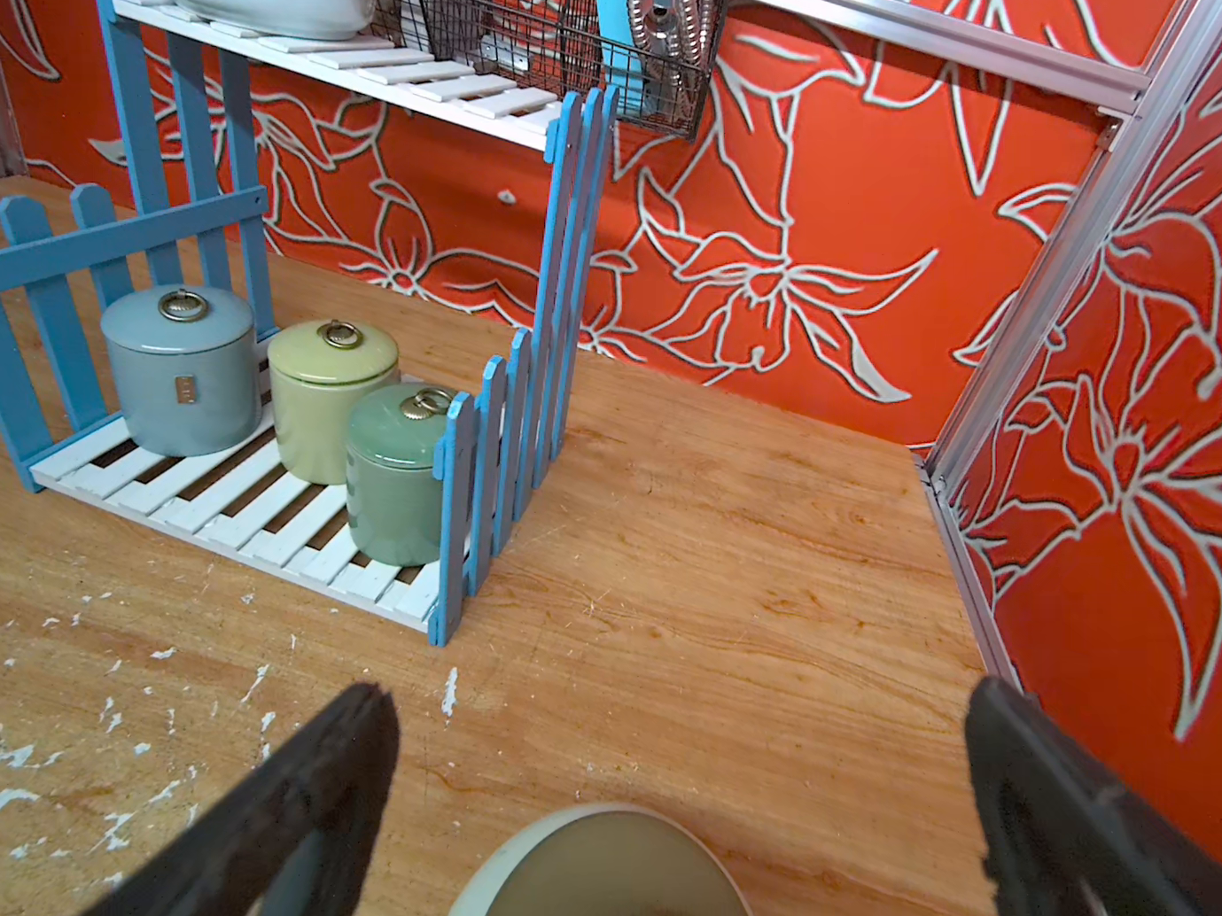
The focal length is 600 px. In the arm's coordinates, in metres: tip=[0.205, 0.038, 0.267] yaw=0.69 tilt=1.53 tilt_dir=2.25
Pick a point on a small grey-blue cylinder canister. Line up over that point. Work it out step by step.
Small grey-blue cylinder canister: at (183, 370)
Going straight down, the gripper lands: below the picture
Offset right in the picture ≈ -0.283 m
Offset up in the picture ≈ 0.271 m
Picture right, in the arm's axes = (cos(yaw), sin(yaw)) = (cos(0.69), sin(0.69)) = (0.771, 0.637)
Picture up, in the arm's axes = (-sin(yaw), cos(yaw)) = (-0.637, 0.771)
Move = offset right · picture right + offset up · picture up = -0.283 · (0.771, 0.637) + 0.271 · (-0.637, 0.771) = (-0.391, 0.029) m
Target = tip + move = (0.205, 0.038) + (-0.391, 0.029) = (-0.186, 0.067) m
Distance to move = √((-0.391)² + 0.029²) = 0.392 m
Lined up before moving (within 0.02 m)? 0.392 ≥ 0.02, so no
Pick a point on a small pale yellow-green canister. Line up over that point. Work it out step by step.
Small pale yellow-green canister: at (330, 399)
Going straight down, the gripper lands: below the picture
Offset right in the picture ≈ -0.194 m
Offset up in the picture ≈ 0.273 m
Picture right, in the arm's axes = (cos(yaw), sin(yaw)) = (cos(0.69), sin(0.69)) = (0.771, 0.637)
Picture up, in the arm's axes = (-sin(yaw), cos(yaw)) = (-0.637, 0.771)
Move = offset right · picture right + offset up · picture up = -0.194 · (0.771, 0.637) + 0.273 · (-0.637, 0.771) = (-0.323, 0.087) m
Target = tip + move = (0.205, 0.038) + (-0.323, 0.087) = (-0.118, 0.125) m
Distance to move = √((-0.323)² + 0.087²) = 0.335 m
Lined up before moving (within 0.02 m)? 0.335 ≥ 0.02, so no
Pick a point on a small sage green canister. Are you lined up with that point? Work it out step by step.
Small sage green canister: at (394, 474)
Going straight down, the gripper lands: below the picture
Offset right in the picture ≈ -0.130 m
Offset up in the picture ≈ 0.218 m
Picture right, in the arm's axes = (cos(yaw), sin(yaw)) = (cos(0.69), sin(0.69)) = (0.771, 0.637)
Picture up, in the arm's axes = (-sin(yaw), cos(yaw)) = (-0.637, 0.771)
Move = offset right · picture right + offset up · picture up = -0.130 · (0.771, 0.637) + 0.218 · (-0.637, 0.771) = (-0.239, 0.085) m
Target = tip + move = (0.205, 0.038) + (-0.239, 0.085) = (-0.034, 0.123) m
Distance to move = √((-0.239)² + 0.085²) = 0.254 m
Lined up (within 0.02 m)? 0.254 ≥ 0.02, so no
